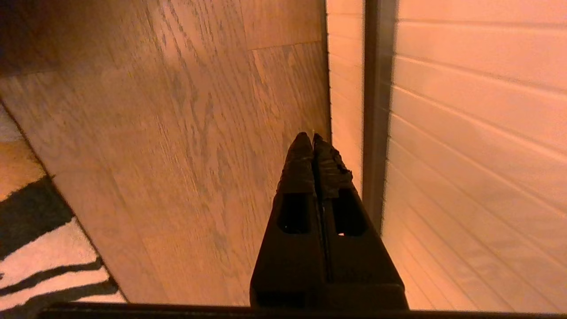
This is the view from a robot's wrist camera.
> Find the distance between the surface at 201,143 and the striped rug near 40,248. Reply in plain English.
approx 362 mm
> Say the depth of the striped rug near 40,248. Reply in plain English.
About 528 mm from the camera.
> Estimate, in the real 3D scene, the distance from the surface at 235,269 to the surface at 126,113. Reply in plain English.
Best guess: 416 mm.
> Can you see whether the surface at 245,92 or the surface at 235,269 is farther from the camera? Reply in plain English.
The surface at 235,269, it's more distant.
